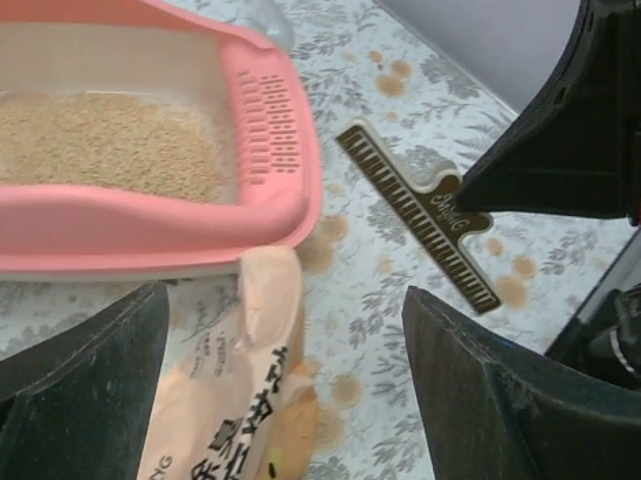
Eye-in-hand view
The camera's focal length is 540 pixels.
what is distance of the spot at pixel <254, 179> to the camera Its depth is about 47.7 cm.
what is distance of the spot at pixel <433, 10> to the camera Its depth is about 78.2 cm.
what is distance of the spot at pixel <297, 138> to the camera Its depth is about 50.3 cm.
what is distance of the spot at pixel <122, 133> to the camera Its depth is about 54.5 cm.
